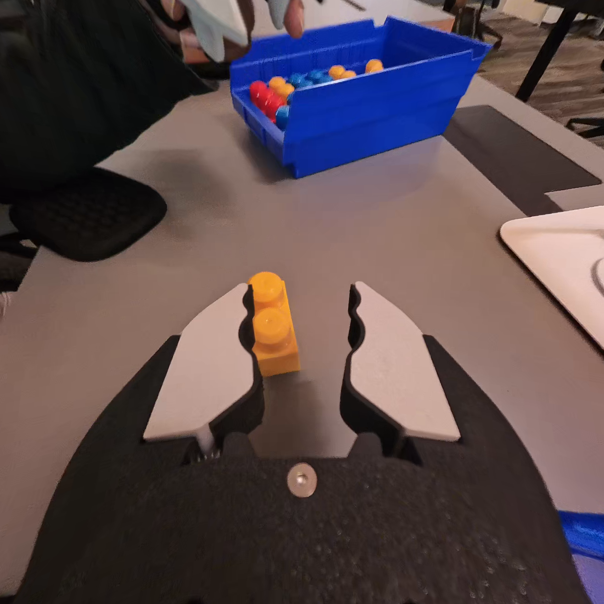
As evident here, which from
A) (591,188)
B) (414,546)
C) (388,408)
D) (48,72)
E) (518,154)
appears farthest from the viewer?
(518,154)

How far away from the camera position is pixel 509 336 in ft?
0.70

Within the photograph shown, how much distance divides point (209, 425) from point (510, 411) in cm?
21.5

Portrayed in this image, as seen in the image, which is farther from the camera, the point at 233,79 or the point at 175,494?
the point at 233,79

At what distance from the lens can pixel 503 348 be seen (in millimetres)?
209

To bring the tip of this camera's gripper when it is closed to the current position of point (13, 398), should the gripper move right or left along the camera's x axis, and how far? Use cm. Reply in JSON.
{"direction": "left", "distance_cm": 22.4}

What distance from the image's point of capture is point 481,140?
393 millimetres

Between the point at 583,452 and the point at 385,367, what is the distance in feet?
0.65

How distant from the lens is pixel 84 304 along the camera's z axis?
0.802ft

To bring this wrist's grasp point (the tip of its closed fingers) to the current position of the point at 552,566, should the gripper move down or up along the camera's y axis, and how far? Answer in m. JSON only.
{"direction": "down", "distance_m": 0.053}

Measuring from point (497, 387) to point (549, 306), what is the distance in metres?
0.10

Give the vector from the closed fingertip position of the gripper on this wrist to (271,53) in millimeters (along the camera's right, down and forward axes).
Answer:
(-46, -372, 243)

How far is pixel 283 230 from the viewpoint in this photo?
294 mm

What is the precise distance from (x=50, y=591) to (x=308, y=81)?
52.6 centimetres

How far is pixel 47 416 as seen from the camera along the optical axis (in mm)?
189

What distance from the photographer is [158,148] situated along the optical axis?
0.41 metres

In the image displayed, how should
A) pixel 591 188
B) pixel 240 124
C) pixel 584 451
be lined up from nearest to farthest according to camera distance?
pixel 584 451 < pixel 591 188 < pixel 240 124

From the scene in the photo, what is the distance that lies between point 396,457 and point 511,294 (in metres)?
0.25

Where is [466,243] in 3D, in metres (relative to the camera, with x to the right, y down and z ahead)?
(0.178, -0.063, 0.274)

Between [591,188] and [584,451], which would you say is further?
[591,188]

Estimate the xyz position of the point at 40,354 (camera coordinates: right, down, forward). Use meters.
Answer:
(-0.224, 0.045, 0.217)

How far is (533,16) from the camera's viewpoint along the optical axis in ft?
11.18

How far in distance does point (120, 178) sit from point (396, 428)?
1.388ft

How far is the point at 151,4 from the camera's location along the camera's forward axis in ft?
0.62

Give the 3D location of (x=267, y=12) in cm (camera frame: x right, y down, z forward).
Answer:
(-8.8, -73.5, 64.2)

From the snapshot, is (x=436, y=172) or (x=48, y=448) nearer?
(x=48, y=448)

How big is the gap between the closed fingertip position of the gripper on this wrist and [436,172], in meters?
0.33
